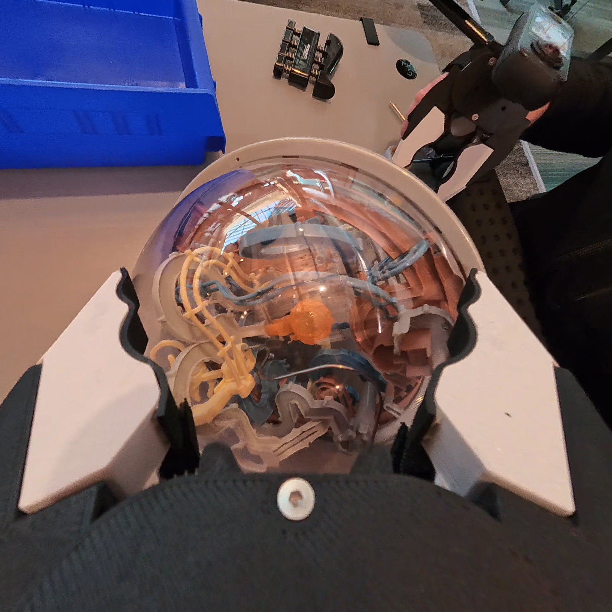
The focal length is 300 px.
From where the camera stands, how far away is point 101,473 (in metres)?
0.057

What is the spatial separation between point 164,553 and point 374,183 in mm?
144

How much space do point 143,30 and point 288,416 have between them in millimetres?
419

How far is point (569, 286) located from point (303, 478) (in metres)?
0.417

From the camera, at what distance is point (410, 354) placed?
13.8 centimetres

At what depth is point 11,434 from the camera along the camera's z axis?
0.205 ft

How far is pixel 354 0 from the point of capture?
1517 millimetres

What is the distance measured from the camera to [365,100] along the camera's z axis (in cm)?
38.8

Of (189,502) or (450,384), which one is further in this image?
(450,384)

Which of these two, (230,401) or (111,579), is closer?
(111,579)

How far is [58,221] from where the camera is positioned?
25.0 centimetres

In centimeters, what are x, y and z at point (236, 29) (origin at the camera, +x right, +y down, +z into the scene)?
(-8.4, -33.6, 34.4)

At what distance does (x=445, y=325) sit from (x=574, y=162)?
2542 mm

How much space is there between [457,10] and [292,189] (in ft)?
1.591

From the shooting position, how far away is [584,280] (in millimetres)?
331

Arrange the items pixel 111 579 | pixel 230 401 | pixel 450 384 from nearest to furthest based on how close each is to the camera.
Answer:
pixel 111 579 < pixel 450 384 < pixel 230 401

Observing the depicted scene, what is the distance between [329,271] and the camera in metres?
0.133

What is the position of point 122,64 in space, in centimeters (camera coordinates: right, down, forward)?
(-18.7, -24.7, 29.0)

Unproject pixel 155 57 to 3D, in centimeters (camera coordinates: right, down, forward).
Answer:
(-16.0, -26.5, 30.2)

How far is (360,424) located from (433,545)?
0.295ft

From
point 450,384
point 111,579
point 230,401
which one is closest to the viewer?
point 111,579

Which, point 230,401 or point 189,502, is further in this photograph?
point 230,401

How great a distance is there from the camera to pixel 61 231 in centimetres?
25.0
